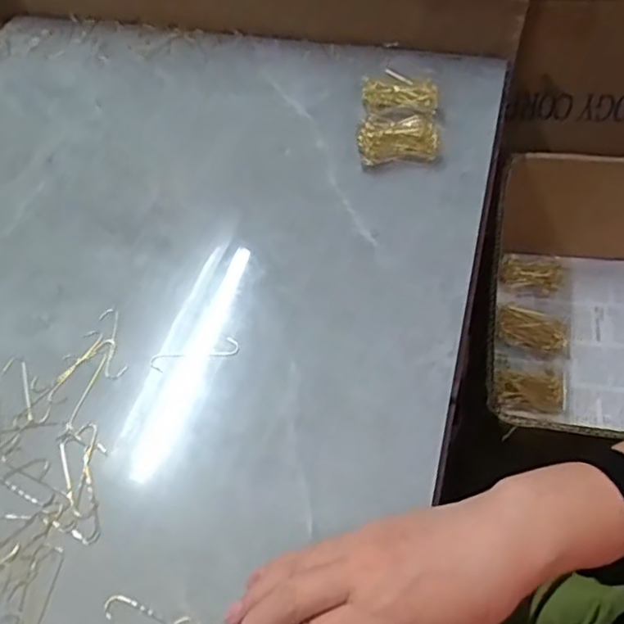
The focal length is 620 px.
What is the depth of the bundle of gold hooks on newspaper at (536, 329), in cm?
68.1
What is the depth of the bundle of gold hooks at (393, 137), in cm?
56.4
